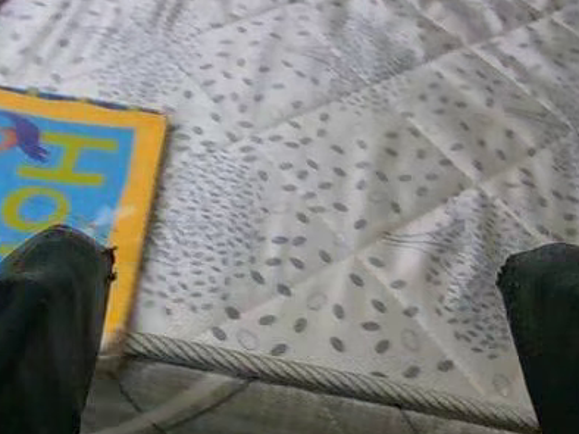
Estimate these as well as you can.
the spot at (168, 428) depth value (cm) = 27
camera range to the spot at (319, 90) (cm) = 39
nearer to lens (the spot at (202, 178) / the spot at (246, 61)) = spot at (202, 178)
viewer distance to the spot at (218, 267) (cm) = 29
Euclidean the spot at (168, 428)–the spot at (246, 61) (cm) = 23
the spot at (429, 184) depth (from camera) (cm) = 35
